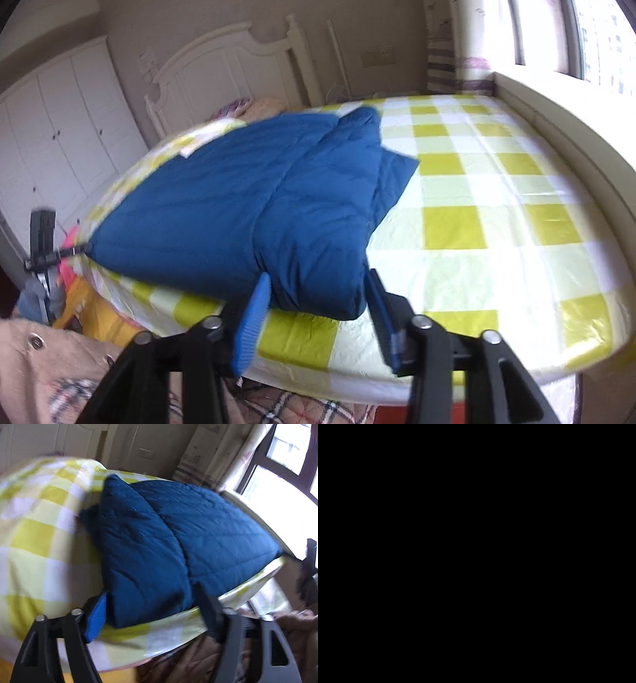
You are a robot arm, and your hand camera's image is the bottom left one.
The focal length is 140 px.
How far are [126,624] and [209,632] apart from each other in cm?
6.2

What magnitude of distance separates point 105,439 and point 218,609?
1.30 metres

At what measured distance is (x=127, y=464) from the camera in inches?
41.53

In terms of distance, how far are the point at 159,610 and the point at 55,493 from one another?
0.797 ft

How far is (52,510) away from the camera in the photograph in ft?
0.49

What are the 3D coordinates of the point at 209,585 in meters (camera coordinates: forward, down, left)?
(0.136, 0.035, -0.054)

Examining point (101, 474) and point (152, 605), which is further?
point (101, 474)

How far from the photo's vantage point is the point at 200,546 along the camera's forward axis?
5.98 inches

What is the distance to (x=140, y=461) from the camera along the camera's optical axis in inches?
42.22

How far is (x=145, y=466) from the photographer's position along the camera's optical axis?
1.12 meters

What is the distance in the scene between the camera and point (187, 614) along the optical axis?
0.12m

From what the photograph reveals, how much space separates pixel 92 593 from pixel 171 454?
143.9 cm

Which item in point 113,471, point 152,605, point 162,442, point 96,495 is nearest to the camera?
point 152,605

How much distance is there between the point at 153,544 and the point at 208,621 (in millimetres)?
83

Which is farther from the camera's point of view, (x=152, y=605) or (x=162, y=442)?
(x=162, y=442)

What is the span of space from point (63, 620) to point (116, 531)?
98 mm

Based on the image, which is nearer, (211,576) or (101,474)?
(211,576)

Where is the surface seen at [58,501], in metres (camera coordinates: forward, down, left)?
(0.166, -0.084, 0.164)

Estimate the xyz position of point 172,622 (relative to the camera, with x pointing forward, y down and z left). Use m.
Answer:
(0.119, 0.065, -0.013)

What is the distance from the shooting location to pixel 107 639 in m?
0.10

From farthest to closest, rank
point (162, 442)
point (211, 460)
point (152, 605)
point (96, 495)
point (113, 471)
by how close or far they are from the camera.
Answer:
1. point (162, 442)
2. point (211, 460)
3. point (113, 471)
4. point (96, 495)
5. point (152, 605)

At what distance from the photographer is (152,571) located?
11.5cm

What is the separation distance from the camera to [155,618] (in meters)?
0.11
